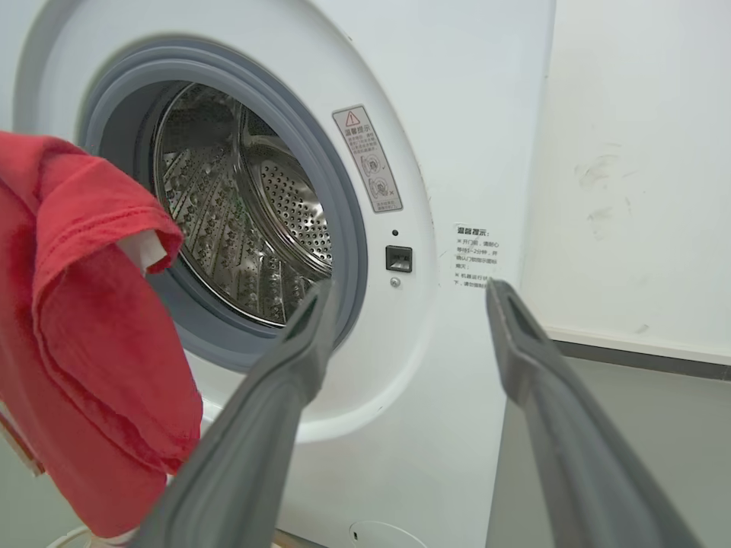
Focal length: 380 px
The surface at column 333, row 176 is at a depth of 30.6 cm.
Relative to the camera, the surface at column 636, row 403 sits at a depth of 74.8 cm.
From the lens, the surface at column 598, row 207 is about 75.9 cm away.
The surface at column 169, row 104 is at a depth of 44.8 cm.
